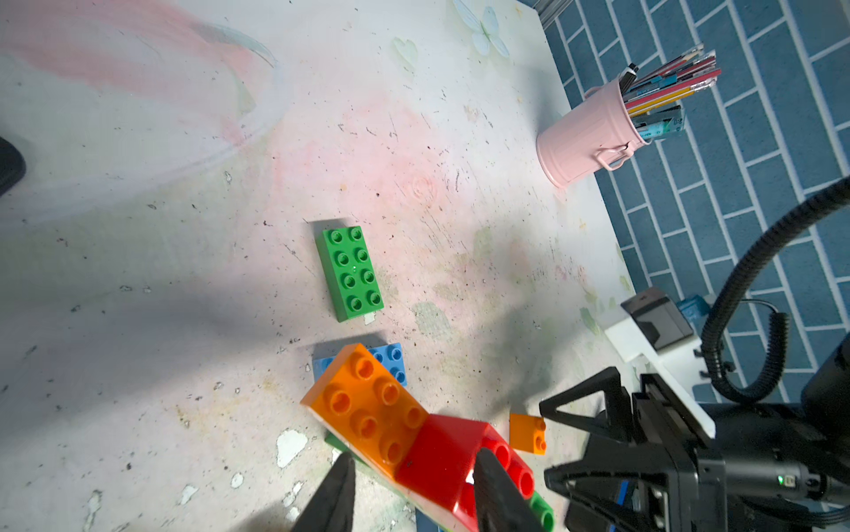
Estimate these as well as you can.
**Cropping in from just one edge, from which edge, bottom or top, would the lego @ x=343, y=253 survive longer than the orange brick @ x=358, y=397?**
bottom

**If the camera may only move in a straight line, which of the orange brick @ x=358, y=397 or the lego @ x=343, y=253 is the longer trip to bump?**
the lego

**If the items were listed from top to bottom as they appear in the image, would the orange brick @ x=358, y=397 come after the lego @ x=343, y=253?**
yes

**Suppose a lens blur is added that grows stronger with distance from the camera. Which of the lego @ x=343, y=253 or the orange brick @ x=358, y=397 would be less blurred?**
the orange brick

